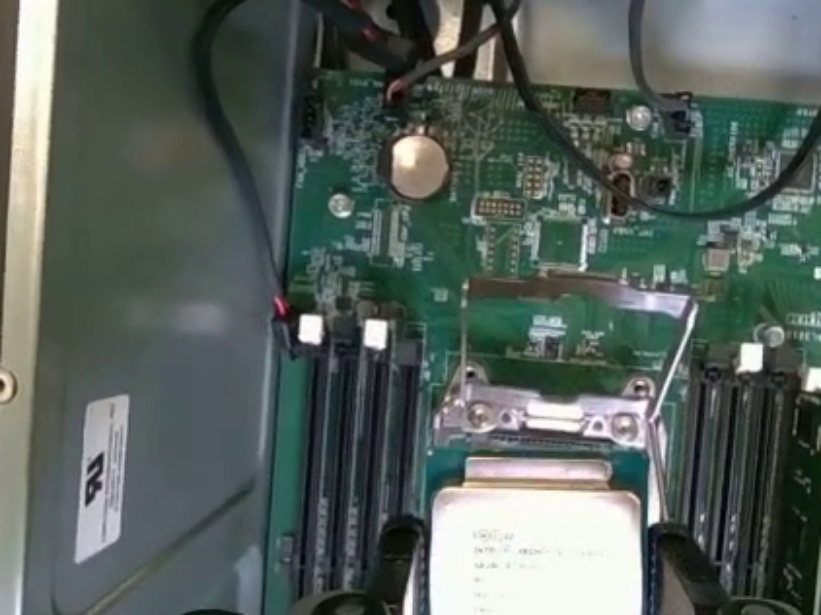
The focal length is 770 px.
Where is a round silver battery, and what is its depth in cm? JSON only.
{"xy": [417, 166], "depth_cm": 24.8}
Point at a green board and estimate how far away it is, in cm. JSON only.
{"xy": [765, 228], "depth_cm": 25.0}
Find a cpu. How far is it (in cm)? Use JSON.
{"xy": [535, 588], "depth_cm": 14.4}
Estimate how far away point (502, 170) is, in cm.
25.2
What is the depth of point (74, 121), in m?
0.128
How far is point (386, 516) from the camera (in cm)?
25.5
